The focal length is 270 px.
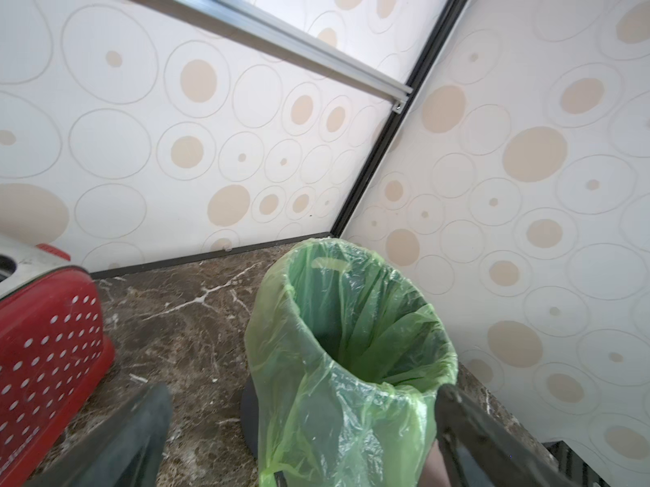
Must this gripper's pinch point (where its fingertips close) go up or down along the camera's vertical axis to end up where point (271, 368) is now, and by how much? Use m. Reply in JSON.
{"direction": "down", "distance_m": 0.060}

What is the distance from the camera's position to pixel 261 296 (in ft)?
0.94

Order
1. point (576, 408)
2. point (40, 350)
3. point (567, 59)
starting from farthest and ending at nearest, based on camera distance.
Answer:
point (576, 408)
point (567, 59)
point (40, 350)

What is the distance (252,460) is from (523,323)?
640 millimetres

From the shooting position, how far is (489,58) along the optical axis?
2.124 ft

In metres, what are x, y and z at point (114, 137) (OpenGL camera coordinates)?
(-0.312, 0.147, -0.374)

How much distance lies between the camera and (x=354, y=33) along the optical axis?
1.787 feet

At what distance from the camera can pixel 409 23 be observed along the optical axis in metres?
0.63

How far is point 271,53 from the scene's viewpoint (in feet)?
1.51

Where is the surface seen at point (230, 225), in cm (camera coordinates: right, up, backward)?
(-22.9, 4.1, -63.6)

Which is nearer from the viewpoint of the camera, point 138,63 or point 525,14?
point 138,63

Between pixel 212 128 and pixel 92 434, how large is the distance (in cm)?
49.1

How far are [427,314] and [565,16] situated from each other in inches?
24.90

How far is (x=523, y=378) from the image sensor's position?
685 millimetres

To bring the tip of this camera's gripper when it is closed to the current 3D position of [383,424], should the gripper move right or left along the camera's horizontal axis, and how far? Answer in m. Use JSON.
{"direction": "right", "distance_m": 0.053}

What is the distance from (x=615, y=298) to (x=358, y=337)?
529 mm

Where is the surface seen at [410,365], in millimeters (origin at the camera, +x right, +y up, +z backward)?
(101, -139, -342)

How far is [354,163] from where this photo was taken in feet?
2.68

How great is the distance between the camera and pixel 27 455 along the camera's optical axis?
0.24m

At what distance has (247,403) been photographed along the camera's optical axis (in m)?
0.39

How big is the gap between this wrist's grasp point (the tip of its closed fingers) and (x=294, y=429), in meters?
0.15

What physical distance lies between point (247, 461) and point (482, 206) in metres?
0.69

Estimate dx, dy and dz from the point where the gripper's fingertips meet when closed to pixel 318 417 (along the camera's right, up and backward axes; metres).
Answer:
(0.003, -0.074, -0.113)

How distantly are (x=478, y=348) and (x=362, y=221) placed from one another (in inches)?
17.85

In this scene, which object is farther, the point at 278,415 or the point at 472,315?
the point at 472,315

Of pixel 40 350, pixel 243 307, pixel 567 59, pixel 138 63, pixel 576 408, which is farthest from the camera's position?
pixel 576 408

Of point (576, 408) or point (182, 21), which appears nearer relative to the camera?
point (182, 21)
